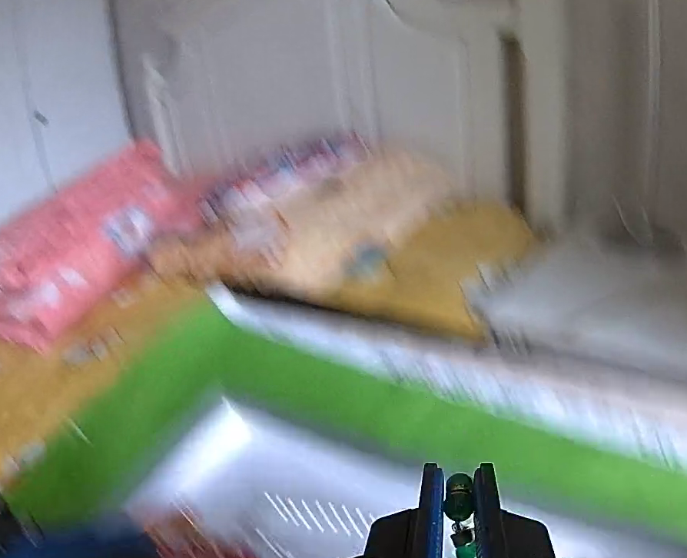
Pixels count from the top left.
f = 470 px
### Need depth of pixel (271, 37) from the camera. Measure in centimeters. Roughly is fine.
About 115 centimeters

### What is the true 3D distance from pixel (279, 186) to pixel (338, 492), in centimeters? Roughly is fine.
About 72 centimeters

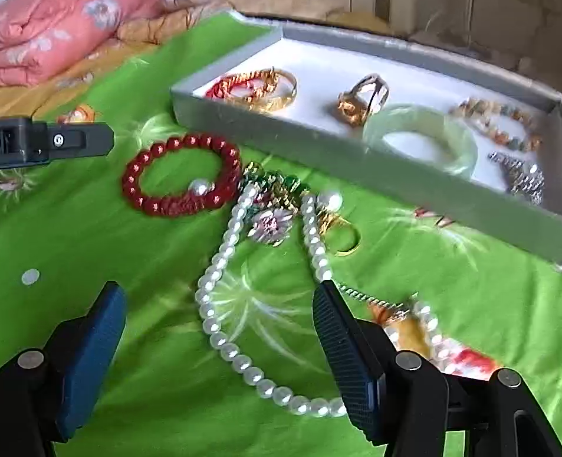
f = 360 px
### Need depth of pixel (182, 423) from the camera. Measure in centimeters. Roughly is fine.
About 12 centimeters

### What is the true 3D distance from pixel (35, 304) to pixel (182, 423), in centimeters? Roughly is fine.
About 10 centimeters

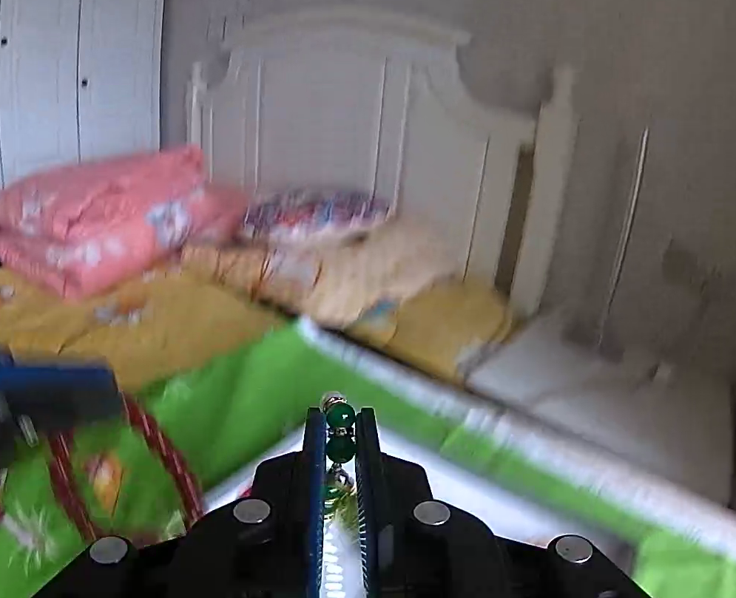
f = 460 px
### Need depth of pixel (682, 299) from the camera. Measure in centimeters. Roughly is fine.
About 83 centimeters

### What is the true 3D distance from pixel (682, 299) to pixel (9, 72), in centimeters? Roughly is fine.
About 249 centimeters

